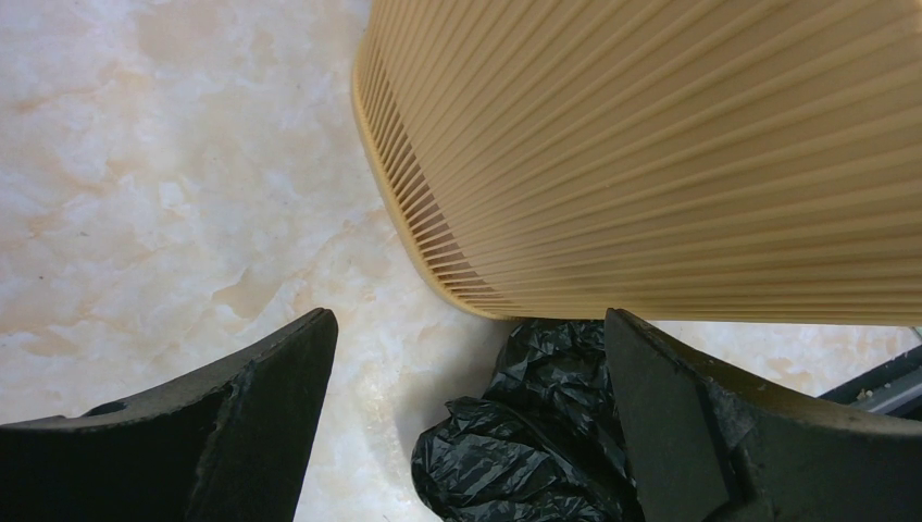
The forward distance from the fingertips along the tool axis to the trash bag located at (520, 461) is 1.2 centimeters.
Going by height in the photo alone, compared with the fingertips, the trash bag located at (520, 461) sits lower.
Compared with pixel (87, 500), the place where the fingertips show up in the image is higher.
